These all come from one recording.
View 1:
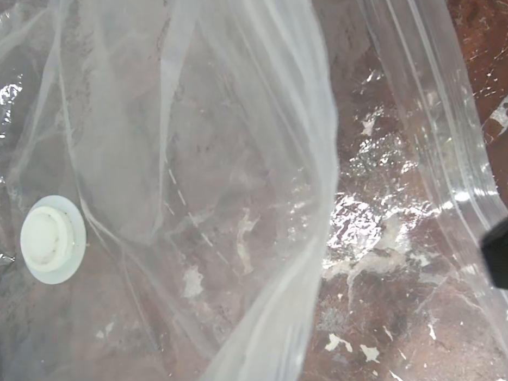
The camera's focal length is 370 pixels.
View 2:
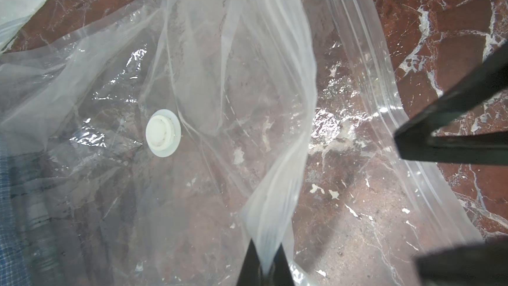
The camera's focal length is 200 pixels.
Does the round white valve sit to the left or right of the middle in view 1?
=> Left.
